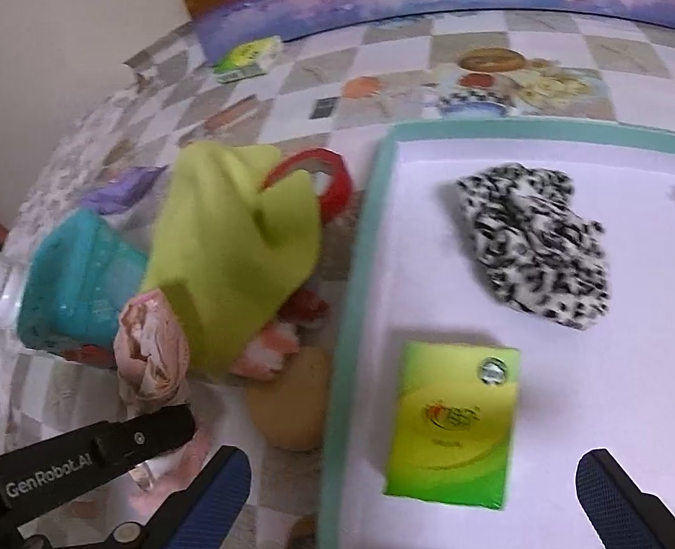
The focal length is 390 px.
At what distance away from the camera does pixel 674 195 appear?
0.530 ft

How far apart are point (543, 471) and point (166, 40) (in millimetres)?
635

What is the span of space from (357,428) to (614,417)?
0.117 meters

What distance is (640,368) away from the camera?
0.134 metres

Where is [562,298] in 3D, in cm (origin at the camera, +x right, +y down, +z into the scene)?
(9.0, 0.7, 13.9)

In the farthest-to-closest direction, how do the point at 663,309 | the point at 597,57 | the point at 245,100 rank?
the point at 245,100
the point at 597,57
the point at 663,309

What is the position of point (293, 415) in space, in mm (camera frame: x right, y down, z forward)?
(-22, 63, 172)

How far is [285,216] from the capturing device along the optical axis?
224mm

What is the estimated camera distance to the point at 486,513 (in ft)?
0.440

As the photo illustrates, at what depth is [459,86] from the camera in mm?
258

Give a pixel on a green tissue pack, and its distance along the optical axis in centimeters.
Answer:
(455,421), 13.5 centimeters

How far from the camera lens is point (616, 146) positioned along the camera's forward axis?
173 mm

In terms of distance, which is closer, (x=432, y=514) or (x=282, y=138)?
(x=432, y=514)

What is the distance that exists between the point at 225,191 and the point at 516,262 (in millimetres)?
157

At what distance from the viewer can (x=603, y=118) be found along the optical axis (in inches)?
8.03

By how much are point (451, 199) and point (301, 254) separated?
0.087 metres

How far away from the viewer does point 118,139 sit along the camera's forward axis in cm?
45.8

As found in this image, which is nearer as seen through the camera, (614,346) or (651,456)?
(651,456)
